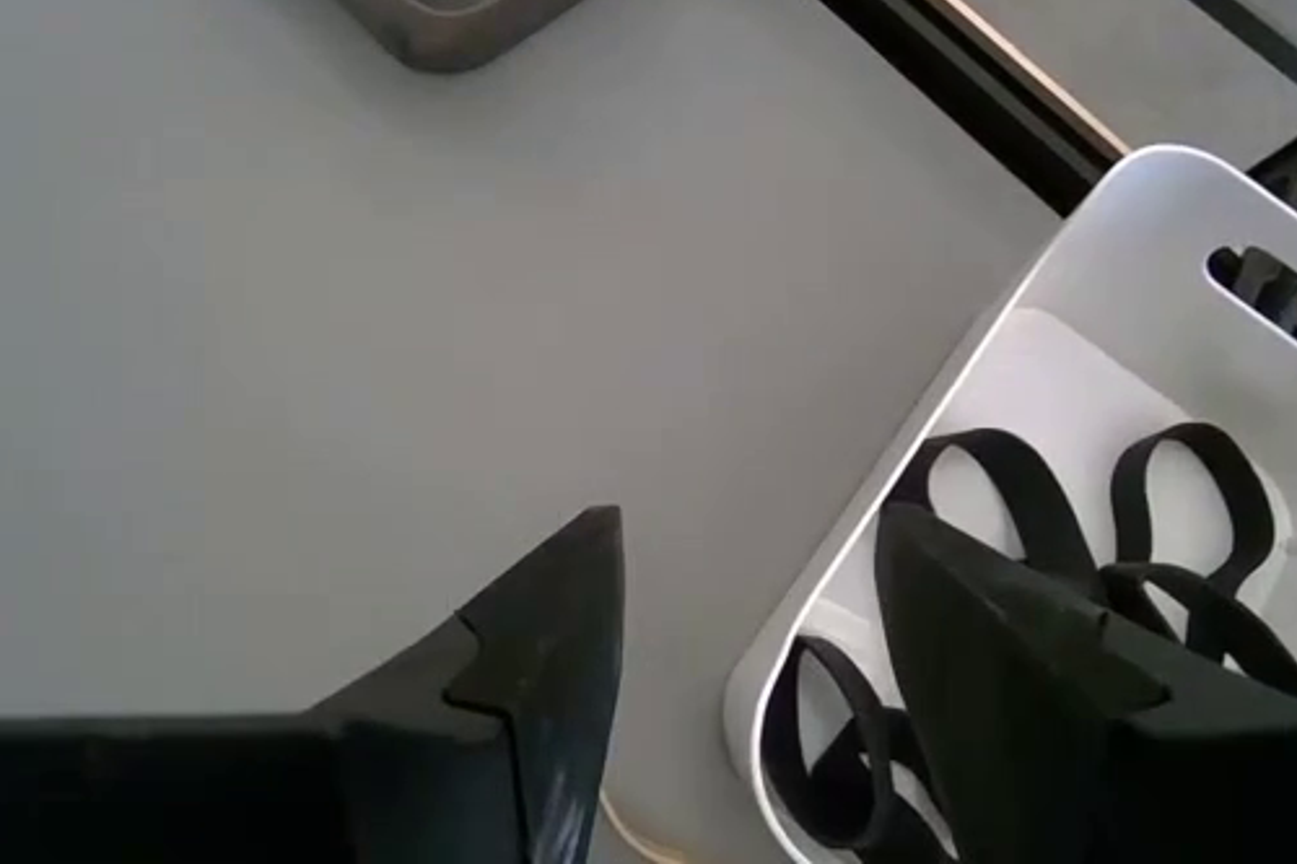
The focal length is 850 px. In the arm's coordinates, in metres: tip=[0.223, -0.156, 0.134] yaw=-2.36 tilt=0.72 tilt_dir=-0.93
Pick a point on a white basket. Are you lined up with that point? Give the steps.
White basket: at (1077, 528)
Where the gripper would land if lowered vertically: (658, 635)
Offset right in the image ≈ 0.114 m
Offset up in the image ≈ 0.027 m
Image right, in the arm's axes = (cos(yaw), sin(yaw)) = (cos(-2.36), sin(-2.36)) = (-0.710, -0.704)
Image up, in the arm's axes = (-sin(yaw), cos(yaw)) = (0.704, -0.710)
Move = offset right × image right + offset up × image up = 0.114 × (-0.710, -0.704) + 0.027 × (0.704, -0.710) = (-0.062, -0.099) m
Target = tip + move = (0.223, -0.156) + (-0.062, -0.099) = (0.161, -0.255) m
Length of the move = √((-0.062)² + (-0.099)²) = 0.117 m
Lined up (within 0.02 m)? 0.117 ≥ 0.02, so no
